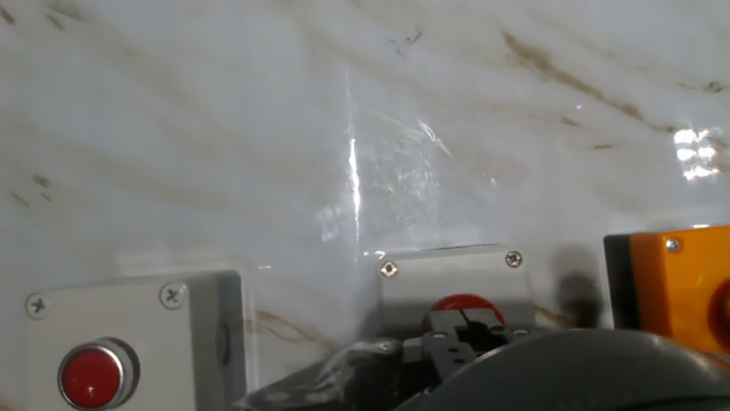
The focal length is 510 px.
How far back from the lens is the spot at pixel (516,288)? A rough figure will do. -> 238 mm
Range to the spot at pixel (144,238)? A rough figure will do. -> 311 mm
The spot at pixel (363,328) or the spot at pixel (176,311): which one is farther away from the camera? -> The spot at pixel (363,328)
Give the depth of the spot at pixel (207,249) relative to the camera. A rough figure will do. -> 310 mm
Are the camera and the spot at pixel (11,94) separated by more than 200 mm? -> Yes
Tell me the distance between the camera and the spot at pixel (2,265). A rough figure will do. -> 311 mm
